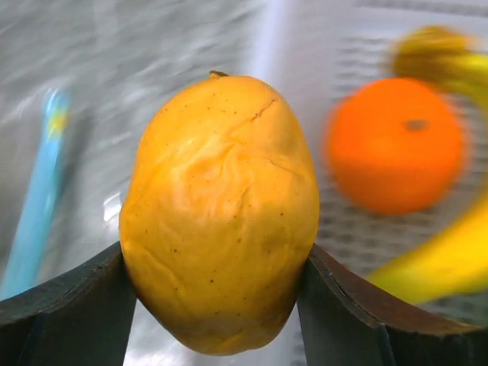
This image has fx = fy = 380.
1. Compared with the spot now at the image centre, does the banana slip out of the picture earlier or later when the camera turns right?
later
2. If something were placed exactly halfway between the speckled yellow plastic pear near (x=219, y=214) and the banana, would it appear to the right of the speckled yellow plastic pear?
yes
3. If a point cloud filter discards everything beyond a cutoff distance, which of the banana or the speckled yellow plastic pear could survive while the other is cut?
the speckled yellow plastic pear
